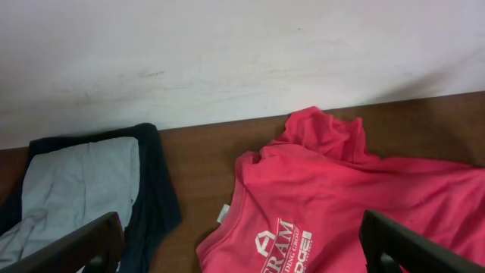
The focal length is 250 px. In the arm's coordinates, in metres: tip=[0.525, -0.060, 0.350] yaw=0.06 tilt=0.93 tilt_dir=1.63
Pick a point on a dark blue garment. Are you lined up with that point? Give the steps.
Dark blue garment: pixel (155, 218)
Where the gripper would land, going straight down: (240, 254)
Error right in the picture ≈ -0.147 m
Error up in the picture ≈ 0.053 m
Picture right, in the arm's axes = (cos(yaw), sin(yaw)) = (cos(0.06), sin(0.06)) = (0.998, 0.060)
Picture up, in the arm's axes = (-sin(yaw), cos(yaw)) = (-0.060, 0.998)
Move = error right × picture right + error up × picture up = -0.147 × (0.998, 0.060) + 0.053 × (-0.060, 0.998) = (-0.150, 0.044) m
New position = tip + move = (0.525, -0.060) + (-0.150, 0.044) = (0.375, -0.016) m
Length of the move = √((-0.150)² + 0.044²) = 0.156 m
Lined up (within 0.02 m)? 0.156 ≥ 0.02, so no
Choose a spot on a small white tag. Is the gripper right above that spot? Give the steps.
Small white tag: pixel (226, 207)
Where the gripper would land, going straight down: (240, 254)
Error right in the picture ≈ -0.027 m
Error up in the picture ≈ 0.078 m
Picture right, in the arm's axes = (cos(yaw), sin(yaw)) = (cos(0.06), sin(0.06)) = (0.998, 0.060)
Picture up, in the arm's axes = (-sin(yaw), cos(yaw)) = (-0.060, 0.998)
Move = error right × picture right + error up × picture up = -0.027 × (0.998, 0.060) + 0.078 × (-0.060, 0.998) = (-0.032, 0.076) m
New position = tip + move = (0.525, -0.060) + (-0.032, 0.076) = (0.493, 0.016) m
Length of the move = √((-0.032)² + 0.076²) = 0.082 m
Lined up (within 0.02 m)? 0.082 ≥ 0.02, so no
